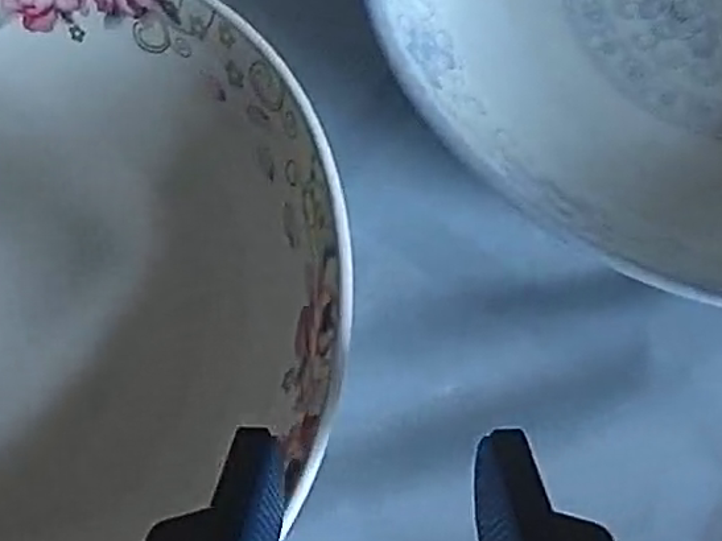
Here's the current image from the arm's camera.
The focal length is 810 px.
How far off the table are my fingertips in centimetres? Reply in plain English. The tips are 3.4 centimetres up.
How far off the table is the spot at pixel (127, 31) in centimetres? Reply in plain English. It's 2.1 centimetres up.
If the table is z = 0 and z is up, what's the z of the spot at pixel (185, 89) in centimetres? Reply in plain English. Its height is 1.6 centimetres.
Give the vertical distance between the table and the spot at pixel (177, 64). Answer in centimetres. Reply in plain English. It's 1.9 centimetres up.
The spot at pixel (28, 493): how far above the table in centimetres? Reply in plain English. Its height is 0.0 centimetres.
